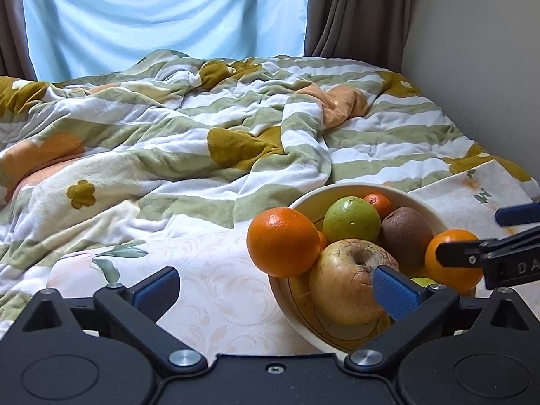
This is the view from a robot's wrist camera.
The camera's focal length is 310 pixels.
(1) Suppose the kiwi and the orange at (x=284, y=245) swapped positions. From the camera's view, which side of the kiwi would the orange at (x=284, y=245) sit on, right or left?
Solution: right
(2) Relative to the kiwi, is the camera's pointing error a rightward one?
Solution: no
